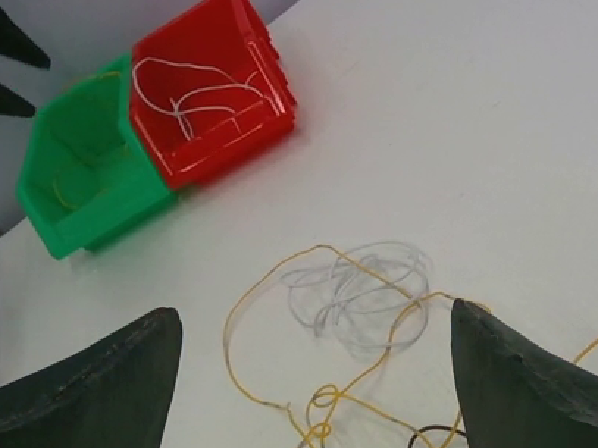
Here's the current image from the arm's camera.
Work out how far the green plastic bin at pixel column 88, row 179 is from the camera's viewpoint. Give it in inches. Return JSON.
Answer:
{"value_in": 22.8}
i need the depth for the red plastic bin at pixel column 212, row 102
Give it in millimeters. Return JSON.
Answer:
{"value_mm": 549}
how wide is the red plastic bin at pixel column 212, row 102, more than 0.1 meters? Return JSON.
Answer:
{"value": true}
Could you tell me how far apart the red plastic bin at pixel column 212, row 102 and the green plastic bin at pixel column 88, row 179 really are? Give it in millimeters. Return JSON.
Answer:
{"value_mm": 151}
